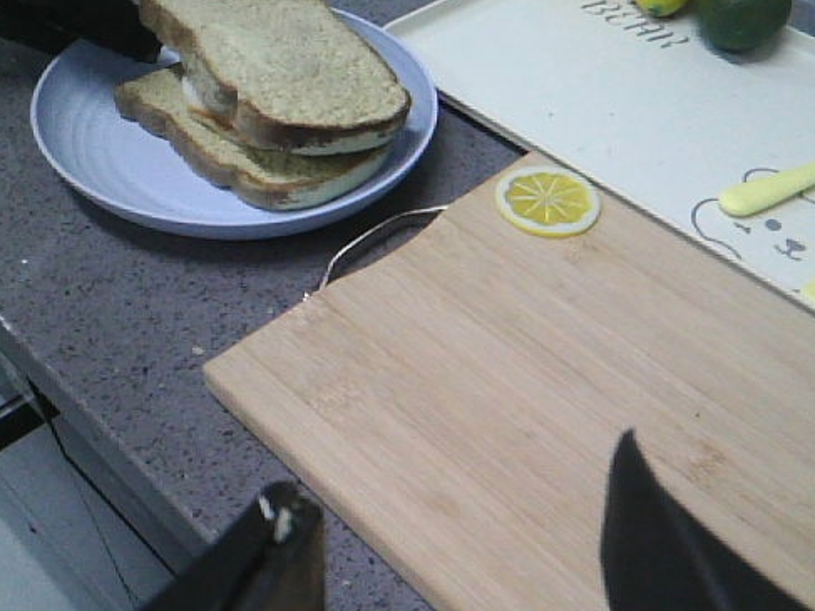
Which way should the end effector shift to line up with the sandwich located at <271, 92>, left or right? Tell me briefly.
To line up with the sandwich located at <271, 92>, the gripper must shift left.

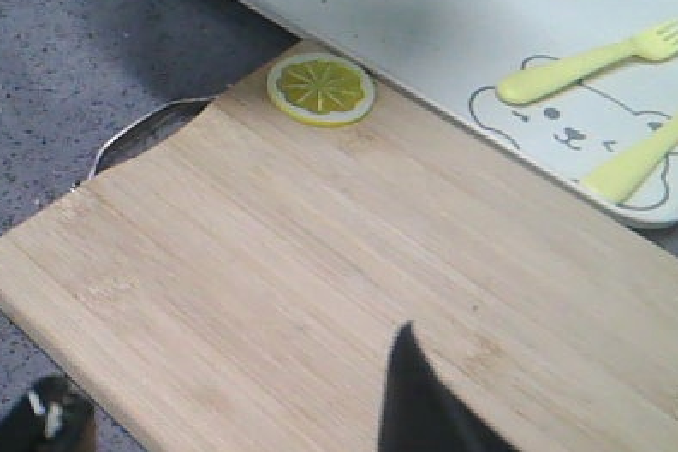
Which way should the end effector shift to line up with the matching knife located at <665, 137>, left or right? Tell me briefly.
To line up with the matching knife located at <665, 137>, the gripper must shift right.

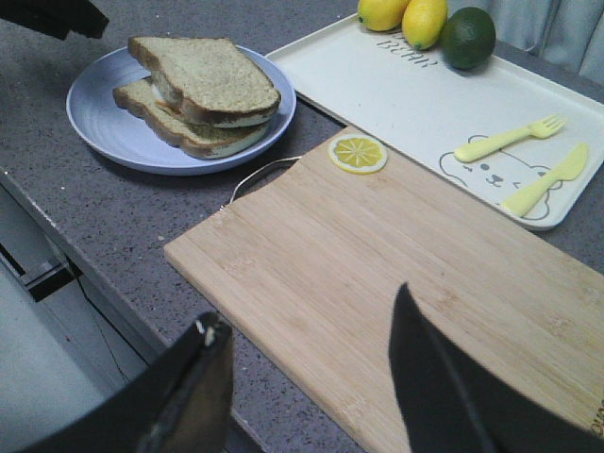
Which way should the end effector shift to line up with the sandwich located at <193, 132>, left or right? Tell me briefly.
To line up with the sandwich located at <193, 132>, the gripper must shift left.

